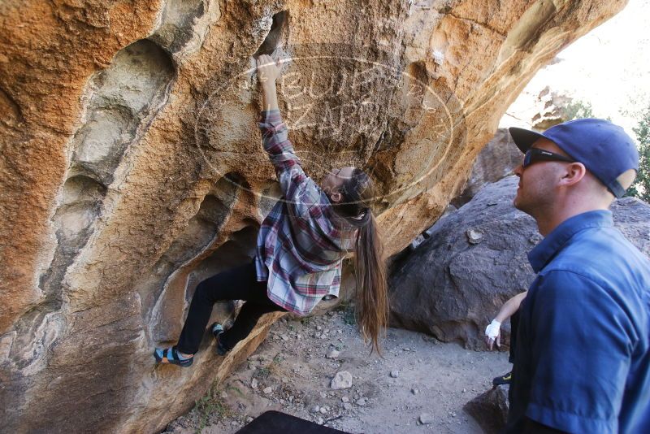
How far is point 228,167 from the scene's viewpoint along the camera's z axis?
2184 mm

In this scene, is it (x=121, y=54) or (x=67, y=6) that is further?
(x=121, y=54)

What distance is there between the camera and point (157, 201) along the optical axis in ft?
6.80

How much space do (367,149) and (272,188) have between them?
527 millimetres

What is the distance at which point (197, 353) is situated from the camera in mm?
2746

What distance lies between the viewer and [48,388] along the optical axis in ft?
6.84

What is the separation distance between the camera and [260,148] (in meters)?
2.18

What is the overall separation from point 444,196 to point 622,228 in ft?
4.43

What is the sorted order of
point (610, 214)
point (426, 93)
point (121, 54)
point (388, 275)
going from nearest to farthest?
1. point (610, 214)
2. point (121, 54)
3. point (426, 93)
4. point (388, 275)

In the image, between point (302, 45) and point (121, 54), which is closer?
point (121, 54)

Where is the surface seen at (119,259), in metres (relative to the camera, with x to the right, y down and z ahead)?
(-0.87, 0.18, 2.13)

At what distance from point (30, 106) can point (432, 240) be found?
3922 mm

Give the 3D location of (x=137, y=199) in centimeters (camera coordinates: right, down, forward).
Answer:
(-74, -7, 198)

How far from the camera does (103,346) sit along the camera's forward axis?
224 centimetres

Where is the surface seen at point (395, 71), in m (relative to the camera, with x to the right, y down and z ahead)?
(0.32, -0.66, 2.27)

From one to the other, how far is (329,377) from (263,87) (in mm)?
2440

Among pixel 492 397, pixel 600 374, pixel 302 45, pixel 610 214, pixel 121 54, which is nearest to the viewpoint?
pixel 600 374

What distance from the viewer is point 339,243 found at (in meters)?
2.14

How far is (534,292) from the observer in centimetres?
101

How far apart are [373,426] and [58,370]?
1.94m

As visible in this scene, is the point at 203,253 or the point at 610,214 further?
the point at 203,253

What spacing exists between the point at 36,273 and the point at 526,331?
1662 millimetres

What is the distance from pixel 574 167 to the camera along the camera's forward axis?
117 cm
